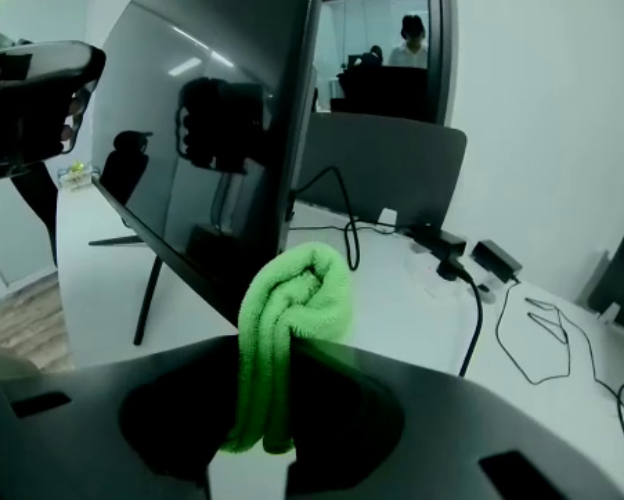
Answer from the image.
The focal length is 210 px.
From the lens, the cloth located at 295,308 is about 0.098 m away.
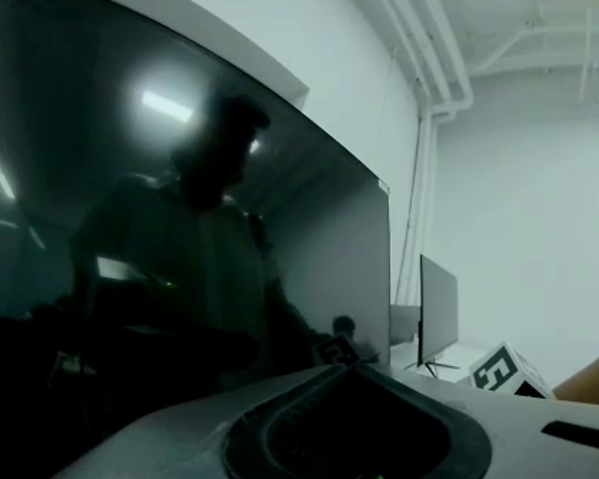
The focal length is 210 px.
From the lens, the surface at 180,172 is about 0.113 m away.
